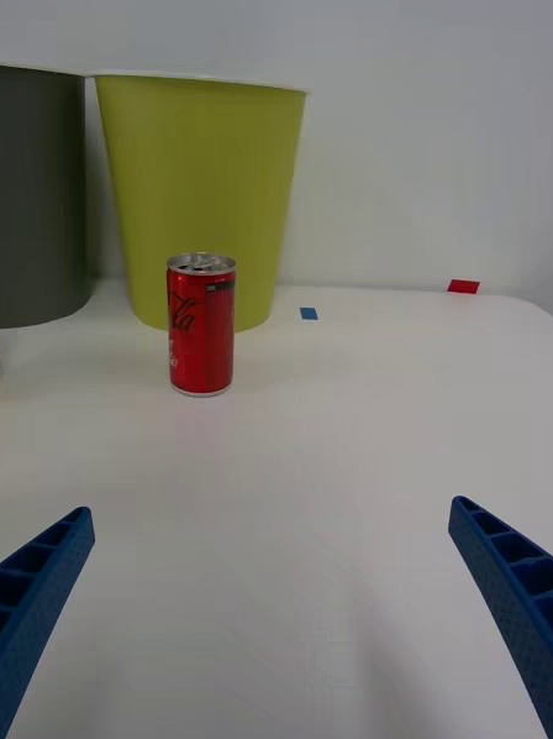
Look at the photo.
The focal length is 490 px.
Q: Which one is farther, camera-wise: the gray bin at [27, 195] or the red can at [201, 324]? Tell me briefly.
A: Farther: the gray bin
Q: What's the camera depth reading for the light green bin at [200, 189] (millimeters)? Answer in a sentence.
A: I'd estimate 425mm.
Q: I'd like to know which is nearer the camera: the spot at pixel [135, 702] or the spot at pixel [346, 357]. Tell me briefly.
A: The spot at pixel [135, 702].
Q: Which is nearest the camera out of the spot at pixel [194, 551] and the spot at pixel [126, 697]? Answer in a sentence.
A: The spot at pixel [126, 697] is nearer.
Q: Along the viewing direction, how far away is the spot at pixel [196, 229] (millimeters)? Tell me briefly.
A: 444mm.
Q: How far away does the spot at pixel [127, 19] sit from the point where this was shot (millimeters)? Tell me briefly.
A: 510mm from the camera.
Q: distance camera the spot at pixel [425, 459]
(in millimeters) Tell me briefly.
A: 347mm.
